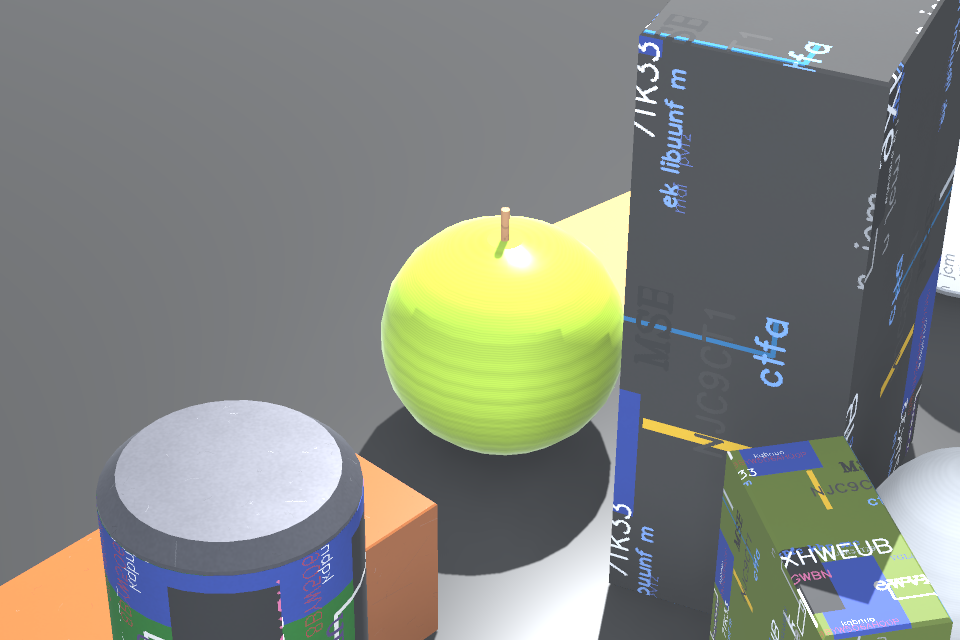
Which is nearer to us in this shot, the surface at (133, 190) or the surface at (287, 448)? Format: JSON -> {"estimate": "surface at (287, 448)"}
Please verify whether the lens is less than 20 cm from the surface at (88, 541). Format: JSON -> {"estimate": false}
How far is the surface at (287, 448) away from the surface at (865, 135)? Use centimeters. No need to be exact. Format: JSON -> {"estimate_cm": 16}
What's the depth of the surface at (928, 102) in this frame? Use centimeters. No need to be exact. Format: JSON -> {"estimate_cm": 53}
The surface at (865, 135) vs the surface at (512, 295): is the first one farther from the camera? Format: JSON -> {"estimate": false}
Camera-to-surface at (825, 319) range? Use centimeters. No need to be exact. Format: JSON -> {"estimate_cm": 51}
